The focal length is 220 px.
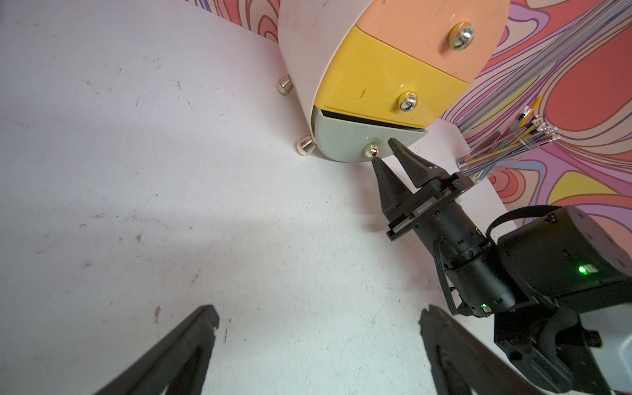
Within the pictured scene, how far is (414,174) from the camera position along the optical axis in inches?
10.12

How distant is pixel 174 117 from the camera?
26.6 centimetres

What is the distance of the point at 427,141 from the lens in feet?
1.94

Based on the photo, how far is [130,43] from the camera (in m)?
0.29

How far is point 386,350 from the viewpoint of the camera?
0.25 metres

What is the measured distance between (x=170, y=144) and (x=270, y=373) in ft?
0.79

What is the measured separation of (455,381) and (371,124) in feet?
0.82

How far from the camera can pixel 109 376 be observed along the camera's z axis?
14.9 cm

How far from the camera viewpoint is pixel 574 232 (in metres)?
0.17

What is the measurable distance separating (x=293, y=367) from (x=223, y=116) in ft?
0.94

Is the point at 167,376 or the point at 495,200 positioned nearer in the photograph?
the point at 167,376

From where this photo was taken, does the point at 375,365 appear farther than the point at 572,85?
No

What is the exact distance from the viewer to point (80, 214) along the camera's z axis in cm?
18.3

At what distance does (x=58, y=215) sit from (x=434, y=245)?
344mm

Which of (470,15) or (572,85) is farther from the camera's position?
(572,85)

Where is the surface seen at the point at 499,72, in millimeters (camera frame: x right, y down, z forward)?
(550, -341, 667)

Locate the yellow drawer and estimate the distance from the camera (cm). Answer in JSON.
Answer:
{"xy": [376, 85], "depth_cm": 23.6}

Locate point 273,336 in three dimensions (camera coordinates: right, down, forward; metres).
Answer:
(-0.041, 0.125, 0.205)
